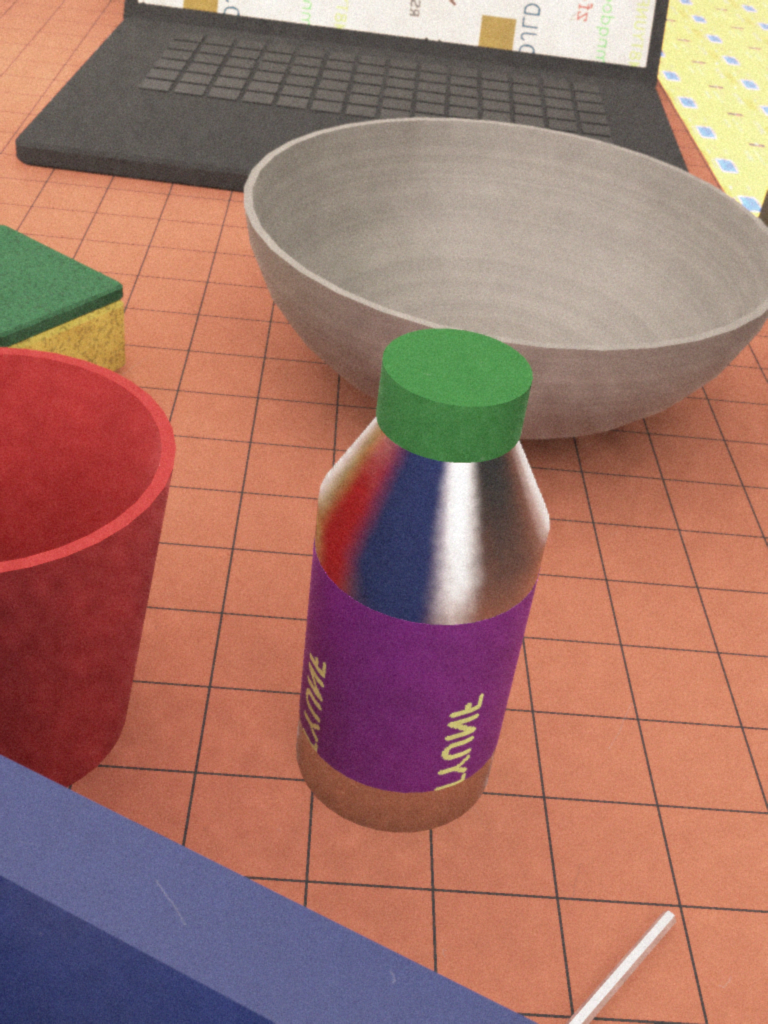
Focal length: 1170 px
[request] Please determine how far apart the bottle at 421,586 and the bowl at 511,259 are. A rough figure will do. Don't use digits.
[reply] Thirty centimetres
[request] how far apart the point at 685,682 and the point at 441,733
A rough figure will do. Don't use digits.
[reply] Ten centimetres
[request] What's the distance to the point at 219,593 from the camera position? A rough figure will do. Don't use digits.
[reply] Thirty-four centimetres
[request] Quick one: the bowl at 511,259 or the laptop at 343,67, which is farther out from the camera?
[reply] The laptop
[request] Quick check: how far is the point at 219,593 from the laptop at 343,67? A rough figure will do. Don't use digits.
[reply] Forty-seven centimetres
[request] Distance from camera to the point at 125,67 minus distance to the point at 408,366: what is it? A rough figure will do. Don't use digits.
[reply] Forty-four centimetres
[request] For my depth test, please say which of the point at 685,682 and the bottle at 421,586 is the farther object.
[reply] The point at 685,682
